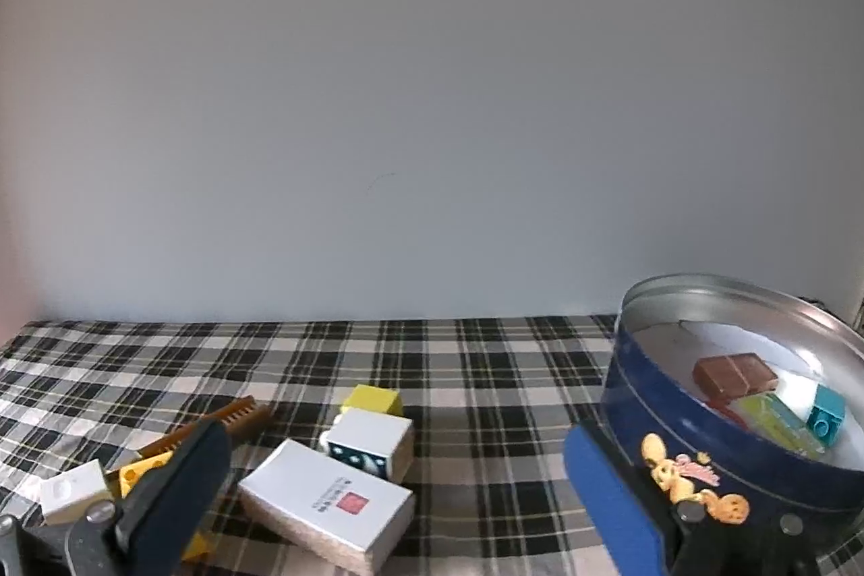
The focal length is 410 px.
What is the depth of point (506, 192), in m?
0.346
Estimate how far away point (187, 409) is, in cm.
27.0
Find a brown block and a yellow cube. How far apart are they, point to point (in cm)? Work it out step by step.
Brown block: pixel (734, 374), depth ≈ 23.2 cm
Yellow cube: pixel (373, 402), depth ≈ 23.8 cm
Difference in the image plane ≈ 26.9 cm
Depth difference = 23.8 - 23.2 = 0.6 cm
Straight-line distance = √(difference in the image plane² + depth difference²) = √(26.9² + 0.6²) = 26.9 cm
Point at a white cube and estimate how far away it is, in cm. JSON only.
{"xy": [370, 444], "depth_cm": 20.0}
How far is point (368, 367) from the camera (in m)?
0.319
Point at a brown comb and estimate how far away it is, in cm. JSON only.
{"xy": [252, 418], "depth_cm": 24.4}
